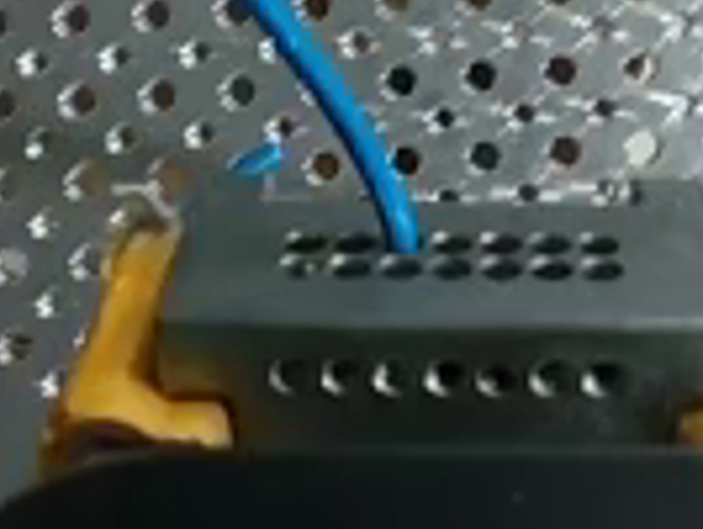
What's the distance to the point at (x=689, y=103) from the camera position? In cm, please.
38.5 centimetres
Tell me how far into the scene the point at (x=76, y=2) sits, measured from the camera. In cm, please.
39.2 centimetres
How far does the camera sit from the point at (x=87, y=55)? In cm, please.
39.2 centimetres
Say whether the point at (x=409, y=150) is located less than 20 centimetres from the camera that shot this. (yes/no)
no
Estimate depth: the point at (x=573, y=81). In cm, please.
38.6 centimetres
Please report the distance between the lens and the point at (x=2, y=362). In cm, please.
40.4 centimetres
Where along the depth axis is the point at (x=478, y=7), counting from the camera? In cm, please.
38.9 centimetres
